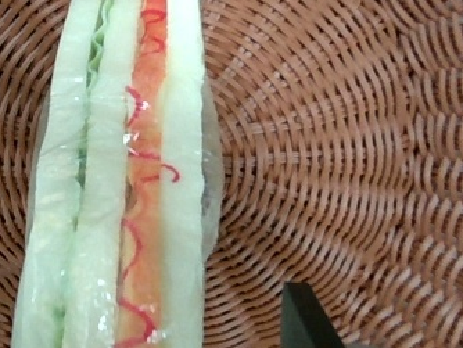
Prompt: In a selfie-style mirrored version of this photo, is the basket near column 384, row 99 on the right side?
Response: No

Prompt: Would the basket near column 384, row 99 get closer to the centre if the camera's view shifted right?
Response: Yes

